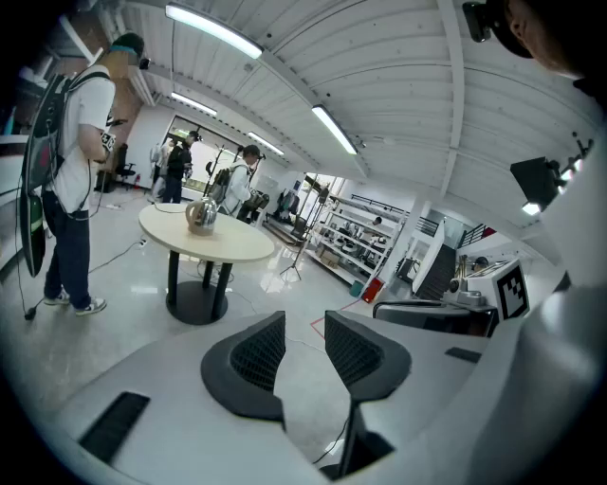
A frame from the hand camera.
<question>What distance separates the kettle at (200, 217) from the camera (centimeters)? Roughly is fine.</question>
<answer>The depth is 70cm.</answer>
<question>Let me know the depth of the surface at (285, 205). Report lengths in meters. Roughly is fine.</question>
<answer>Depth: 6.21m.</answer>
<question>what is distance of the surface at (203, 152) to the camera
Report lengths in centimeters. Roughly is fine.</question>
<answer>401cm, roughly.</answer>
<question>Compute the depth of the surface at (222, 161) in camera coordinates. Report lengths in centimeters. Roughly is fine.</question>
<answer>About 459cm from the camera.</answer>
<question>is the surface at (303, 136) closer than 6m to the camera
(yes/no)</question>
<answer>Yes.</answer>
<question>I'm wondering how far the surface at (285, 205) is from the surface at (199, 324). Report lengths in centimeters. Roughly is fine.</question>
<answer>Roughly 582cm.</answer>
